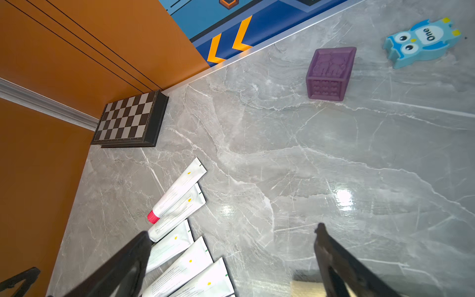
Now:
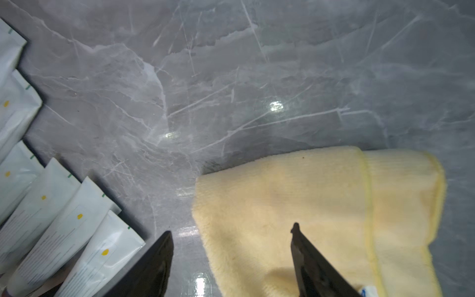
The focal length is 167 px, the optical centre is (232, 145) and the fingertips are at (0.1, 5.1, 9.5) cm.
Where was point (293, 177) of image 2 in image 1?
out of view
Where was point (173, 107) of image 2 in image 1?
[278, 226]
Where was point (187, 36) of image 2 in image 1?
[291, 189]
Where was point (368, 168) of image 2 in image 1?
out of view
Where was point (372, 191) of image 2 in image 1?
out of view
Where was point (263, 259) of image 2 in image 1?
out of view
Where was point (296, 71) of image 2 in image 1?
[363, 227]
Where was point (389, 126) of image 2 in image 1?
[448, 291]
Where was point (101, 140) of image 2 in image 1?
[230, 233]
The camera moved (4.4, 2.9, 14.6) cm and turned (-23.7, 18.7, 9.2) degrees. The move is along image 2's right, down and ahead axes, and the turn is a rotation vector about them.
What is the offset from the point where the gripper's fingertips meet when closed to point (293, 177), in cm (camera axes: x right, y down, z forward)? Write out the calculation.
In image 1: out of view, so can't triangulate
Estimated depth ≈ 12.4 cm
Right of the camera ≈ 4.5 cm
Down from the camera ≈ 2.2 cm
Offset = (right, down, depth) - fingertips = (4.5, 2.2, 12.4) - (0.1, 5.1, 9.5) = (4.4, -2.9, 2.9) cm
If I closed now, would that point be between the fingertips? no
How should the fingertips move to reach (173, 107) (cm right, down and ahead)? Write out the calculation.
In image 1: (278, 226)
Lens distortion: small
Without the rotation = (278, 226) rotated by (23.7, -18.7, -9.2) degrees = (226, 147)
Parallax in x = 226 - 173 = 53 px
Pixels from centre = 226 - 232 = -6 px
Depth = (focal length × move right - pixels from centre × move ahead) / parallax = (167 × 4.4 - (-6) × 14.6) / 53 = (734.8 - (-87.6)) / 53 = 822.4 / 53 = 15.5 cm
Right of the camera ≈ -5.5 cm
Down from the camera ≈ -3.3 cm
Offset = (right, down, depth) - fingertips = (-5.5, -3.3, 15.5) - (0.1, 5.1, 9.5) = (-5.6, -8.4, 6.0) cm
If I closed now, would that point be between the fingertips? no
